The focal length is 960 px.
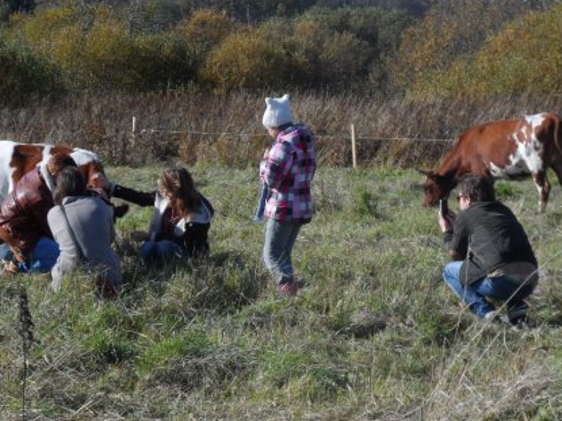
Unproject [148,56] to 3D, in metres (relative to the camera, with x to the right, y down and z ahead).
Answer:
(-5.39, -6.28, 39.26)

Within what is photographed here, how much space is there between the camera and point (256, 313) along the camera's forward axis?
7249mm

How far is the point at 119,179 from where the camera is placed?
16.0 m

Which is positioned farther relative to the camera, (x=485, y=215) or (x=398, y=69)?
(x=398, y=69)

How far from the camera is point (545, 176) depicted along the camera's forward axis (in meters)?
13.7

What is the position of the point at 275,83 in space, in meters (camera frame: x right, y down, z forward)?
(-0.25, -6.01, 45.30)

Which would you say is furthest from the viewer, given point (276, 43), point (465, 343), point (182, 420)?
point (276, 43)

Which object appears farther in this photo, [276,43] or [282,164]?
[276,43]

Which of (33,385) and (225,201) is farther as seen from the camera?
(225,201)

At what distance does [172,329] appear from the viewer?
683cm

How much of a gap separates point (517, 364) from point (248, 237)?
4.96 m

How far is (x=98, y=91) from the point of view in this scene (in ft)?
114

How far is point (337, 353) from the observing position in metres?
6.48

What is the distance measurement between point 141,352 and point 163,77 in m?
35.0

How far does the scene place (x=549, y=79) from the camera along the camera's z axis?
3178 centimetres

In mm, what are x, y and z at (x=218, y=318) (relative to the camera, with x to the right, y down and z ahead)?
(-460, 802, 7113)

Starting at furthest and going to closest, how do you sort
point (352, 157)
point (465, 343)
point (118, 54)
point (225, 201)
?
point (118, 54), point (352, 157), point (225, 201), point (465, 343)

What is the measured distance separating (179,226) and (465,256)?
2.55 metres

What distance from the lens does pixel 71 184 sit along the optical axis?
7.80 metres

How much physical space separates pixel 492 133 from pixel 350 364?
9.15 metres

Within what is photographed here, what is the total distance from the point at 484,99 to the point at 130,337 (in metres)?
18.2

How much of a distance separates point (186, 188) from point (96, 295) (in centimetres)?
150

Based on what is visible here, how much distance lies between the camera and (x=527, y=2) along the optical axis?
54712mm
